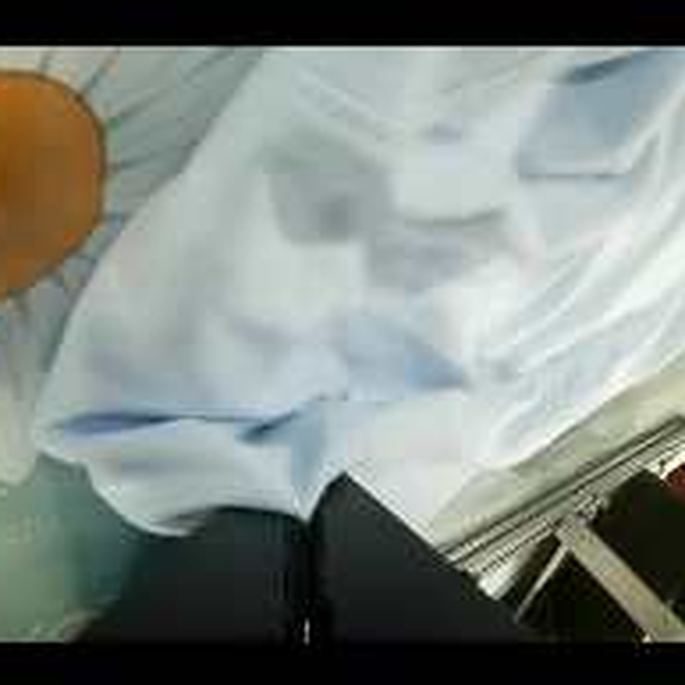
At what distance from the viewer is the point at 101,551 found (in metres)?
0.20

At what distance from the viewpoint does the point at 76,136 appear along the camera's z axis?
0.456 ft

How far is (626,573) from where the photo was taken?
509mm

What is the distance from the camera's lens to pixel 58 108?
13.4 centimetres

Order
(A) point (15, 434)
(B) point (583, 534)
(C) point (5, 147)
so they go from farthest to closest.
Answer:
(B) point (583, 534)
(A) point (15, 434)
(C) point (5, 147)

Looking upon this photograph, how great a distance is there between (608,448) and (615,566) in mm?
94

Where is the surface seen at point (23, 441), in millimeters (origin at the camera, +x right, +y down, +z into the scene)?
(-62, 19, 165)

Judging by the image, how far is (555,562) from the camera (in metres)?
0.59

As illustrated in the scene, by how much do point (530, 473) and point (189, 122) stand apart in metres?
0.36

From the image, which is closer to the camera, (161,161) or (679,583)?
(161,161)

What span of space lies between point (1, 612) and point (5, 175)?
0.349 ft

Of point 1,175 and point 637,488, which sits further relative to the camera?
point 637,488

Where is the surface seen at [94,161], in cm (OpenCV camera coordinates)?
(-4.2, -3.1, 14.4)

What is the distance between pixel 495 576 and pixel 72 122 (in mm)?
470

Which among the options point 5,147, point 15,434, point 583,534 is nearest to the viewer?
point 5,147

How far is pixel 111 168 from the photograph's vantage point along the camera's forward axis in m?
0.15

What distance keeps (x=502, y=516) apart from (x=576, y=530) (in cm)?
8.5

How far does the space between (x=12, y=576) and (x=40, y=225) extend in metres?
0.09

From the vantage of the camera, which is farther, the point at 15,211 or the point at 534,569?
the point at 534,569

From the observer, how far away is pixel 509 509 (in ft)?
1.57

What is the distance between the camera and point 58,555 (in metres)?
0.19

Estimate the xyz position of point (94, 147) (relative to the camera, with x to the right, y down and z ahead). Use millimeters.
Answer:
(-42, -33, 143)

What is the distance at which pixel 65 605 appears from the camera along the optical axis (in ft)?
0.68
